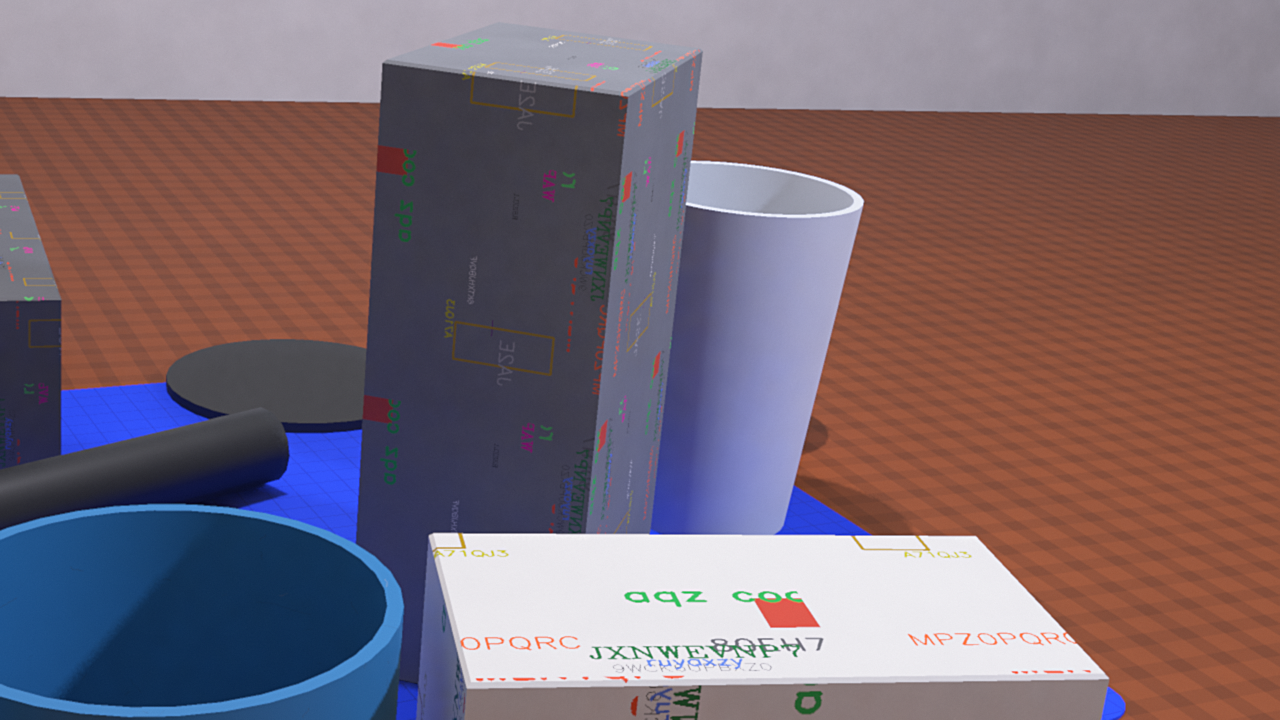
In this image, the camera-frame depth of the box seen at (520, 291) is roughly 43 centimetres.
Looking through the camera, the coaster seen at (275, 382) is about 67 centimetres away.
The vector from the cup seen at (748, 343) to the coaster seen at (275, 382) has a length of 21 centimetres.
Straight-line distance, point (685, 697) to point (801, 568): 6 centimetres.
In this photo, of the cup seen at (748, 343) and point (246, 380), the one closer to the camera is the cup seen at (748, 343).
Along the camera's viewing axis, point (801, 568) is 37 centimetres out.
